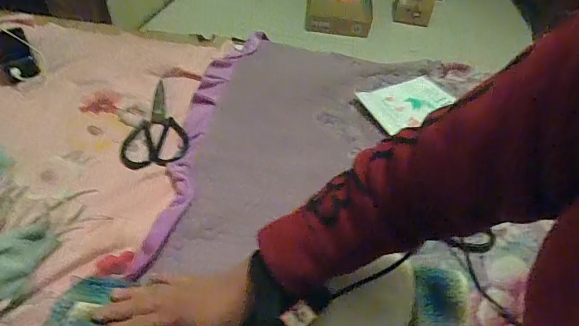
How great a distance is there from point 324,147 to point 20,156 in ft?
1.535

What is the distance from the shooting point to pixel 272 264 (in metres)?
0.365

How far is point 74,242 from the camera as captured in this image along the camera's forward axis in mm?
479

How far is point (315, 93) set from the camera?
0.730m

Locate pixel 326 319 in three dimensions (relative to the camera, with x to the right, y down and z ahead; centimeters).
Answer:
(4.0, 17.1, 41.7)

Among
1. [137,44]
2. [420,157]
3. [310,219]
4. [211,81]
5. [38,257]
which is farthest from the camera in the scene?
[137,44]

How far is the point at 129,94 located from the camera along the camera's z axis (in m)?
0.684

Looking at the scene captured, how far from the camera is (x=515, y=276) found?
0.517 metres

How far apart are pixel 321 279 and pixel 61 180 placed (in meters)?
0.416

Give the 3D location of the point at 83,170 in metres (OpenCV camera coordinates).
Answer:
(-0.309, 0.012, 0.569)

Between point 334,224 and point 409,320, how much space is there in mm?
162

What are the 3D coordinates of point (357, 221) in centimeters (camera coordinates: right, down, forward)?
(6.2, 5.3, 34.8)

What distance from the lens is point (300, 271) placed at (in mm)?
367

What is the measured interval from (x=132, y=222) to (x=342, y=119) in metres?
0.395

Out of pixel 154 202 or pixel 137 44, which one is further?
pixel 137 44

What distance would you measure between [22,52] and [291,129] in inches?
20.04

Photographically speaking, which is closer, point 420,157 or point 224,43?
point 420,157

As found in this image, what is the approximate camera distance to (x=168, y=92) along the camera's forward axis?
70.4cm

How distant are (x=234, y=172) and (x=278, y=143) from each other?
0.096 metres

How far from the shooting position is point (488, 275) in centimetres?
52.0

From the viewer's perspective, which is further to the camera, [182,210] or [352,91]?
[352,91]

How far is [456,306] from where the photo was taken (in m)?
0.430

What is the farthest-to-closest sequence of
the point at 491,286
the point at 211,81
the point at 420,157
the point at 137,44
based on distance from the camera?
the point at 137,44, the point at 211,81, the point at 491,286, the point at 420,157
